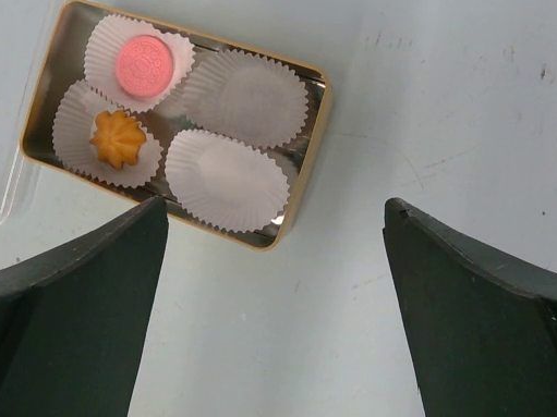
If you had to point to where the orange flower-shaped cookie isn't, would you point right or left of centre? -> right
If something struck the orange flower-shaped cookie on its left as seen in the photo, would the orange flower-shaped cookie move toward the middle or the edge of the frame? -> the middle
